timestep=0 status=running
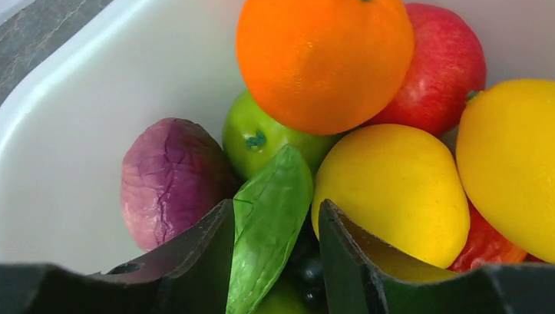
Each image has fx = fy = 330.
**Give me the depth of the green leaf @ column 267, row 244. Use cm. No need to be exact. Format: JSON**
{"result_cm": 15}

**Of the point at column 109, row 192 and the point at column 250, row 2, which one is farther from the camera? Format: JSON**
{"result": "point at column 109, row 192"}

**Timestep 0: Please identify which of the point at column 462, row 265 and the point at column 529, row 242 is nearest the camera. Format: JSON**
{"result": "point at column 529, row 242"}

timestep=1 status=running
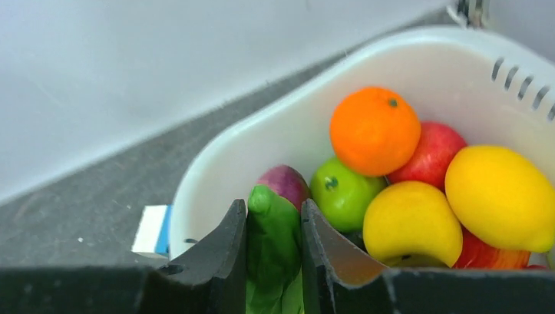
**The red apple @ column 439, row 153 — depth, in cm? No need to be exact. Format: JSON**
{"result_cm": 28}

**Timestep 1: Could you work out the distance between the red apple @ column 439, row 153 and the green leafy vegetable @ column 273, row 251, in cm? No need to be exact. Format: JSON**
{"result_cm": 21}

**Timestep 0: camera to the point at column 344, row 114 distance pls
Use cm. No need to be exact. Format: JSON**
{"result_cm": 14}

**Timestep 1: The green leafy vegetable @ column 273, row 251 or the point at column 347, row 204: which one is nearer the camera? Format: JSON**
{"result": "green leafy vegetable @ column 273, row 251"}

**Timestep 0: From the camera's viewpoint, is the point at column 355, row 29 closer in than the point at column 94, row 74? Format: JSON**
{"result": true}

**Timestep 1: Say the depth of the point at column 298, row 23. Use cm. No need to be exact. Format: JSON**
{"result_cm": 48}

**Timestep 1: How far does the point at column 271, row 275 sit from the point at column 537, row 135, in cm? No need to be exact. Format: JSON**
{"result_cm": 21}

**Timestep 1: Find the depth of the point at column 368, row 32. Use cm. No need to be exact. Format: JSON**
{"result_cm": 50}

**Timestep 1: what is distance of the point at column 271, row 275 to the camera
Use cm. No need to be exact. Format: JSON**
{"result_cm": 12}

